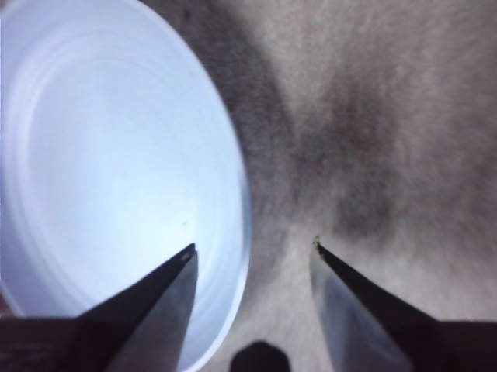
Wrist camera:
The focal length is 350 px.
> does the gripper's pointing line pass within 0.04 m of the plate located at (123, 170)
no
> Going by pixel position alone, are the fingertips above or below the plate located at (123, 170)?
below
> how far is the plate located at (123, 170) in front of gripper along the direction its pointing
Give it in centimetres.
5.5 cm
